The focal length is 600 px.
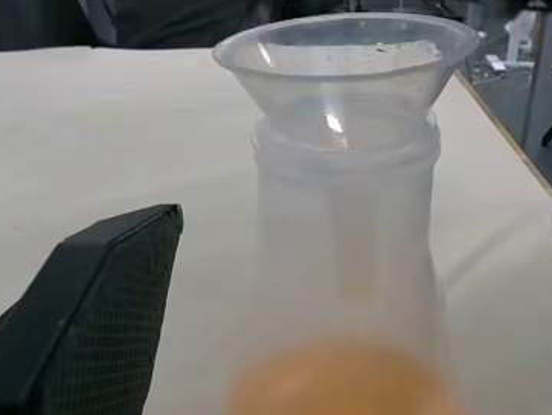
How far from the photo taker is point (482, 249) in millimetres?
314

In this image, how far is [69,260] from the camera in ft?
0.248

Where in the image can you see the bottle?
[346, 342]

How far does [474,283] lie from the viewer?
0.932ft

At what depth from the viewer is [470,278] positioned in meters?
0.286

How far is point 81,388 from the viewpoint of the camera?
0.068m

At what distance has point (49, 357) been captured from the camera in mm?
63

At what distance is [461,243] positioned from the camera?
317 millimetres
